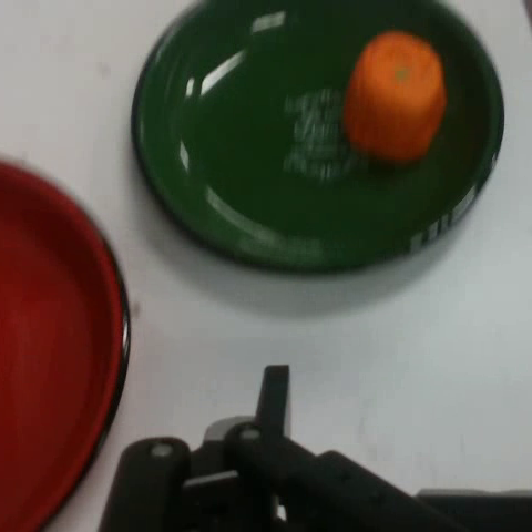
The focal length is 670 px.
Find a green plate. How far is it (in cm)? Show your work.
Position in the image: (246, 155)
Edges: (133, 135), (501, 135)
Size in the image = 501 - 133 = 368 px
Physical size ≈ 21.6 cm
Depth = focal length * physical size / size in the image = 670 * 21.6 / 368 = 39.3 cm
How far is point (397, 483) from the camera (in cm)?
34.5
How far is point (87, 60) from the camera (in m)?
0.46
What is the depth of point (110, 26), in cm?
46.8
